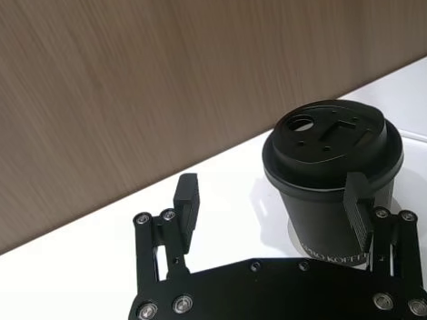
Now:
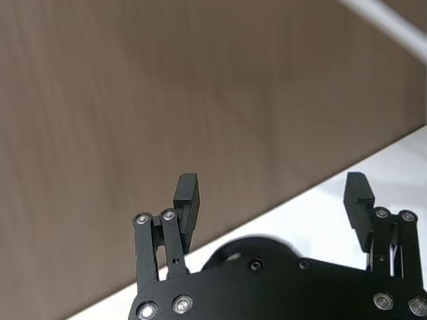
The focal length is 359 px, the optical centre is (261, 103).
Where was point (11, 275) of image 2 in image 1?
[68, 160]
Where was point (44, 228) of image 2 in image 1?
[90, 117]
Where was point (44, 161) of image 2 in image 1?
[78, 47]
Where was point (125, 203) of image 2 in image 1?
[171, 92]
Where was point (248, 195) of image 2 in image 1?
[306, 87]
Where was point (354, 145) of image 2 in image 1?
out of view
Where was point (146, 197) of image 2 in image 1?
[192, 87]
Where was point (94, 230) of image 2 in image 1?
[142, 120]
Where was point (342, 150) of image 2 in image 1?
[417, 37]
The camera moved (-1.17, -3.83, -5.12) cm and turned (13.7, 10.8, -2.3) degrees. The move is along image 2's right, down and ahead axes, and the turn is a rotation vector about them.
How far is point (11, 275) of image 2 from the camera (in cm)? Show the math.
In image 1: (68, 160)
Lens distortion: small
Corrected for the turn = (68, 160) rotated by (-13.7, -10.8, 2.3) degrees = (-55, 258)
Parallax in x = -55 - 11 = -66 px
Pixels from centre = -55 - 261 = -316 px
Depth = (focal length * move right - pixels from centre * move ahead) / parallax = (359 * (-1.17) - (-316) * (-5.12)) / (-66) = (-420.03 - 1617.92) / (-66) = -2037.95 / (-66) = 30.9 cm
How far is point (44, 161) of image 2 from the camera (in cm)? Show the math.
In image 1: (78, 47)
Lens distortion: small
Corrected for the turn = (78, 47) rotated by (-13.7, -10.8, 2.3) degrees = (-14, 122)
Parallax in x = -14 - 44 = -58 px
Pixels from centre = -14 - 261 = -275 px
Depth = (focal length * move right - pixels from centre * move ahead) / parallax = (359 * (-1.17) - (-275) * (-5.12)) / (-58) = (-420.03 - 1408) / (-58) = -1828.03 / (-58) = 31.5 cm
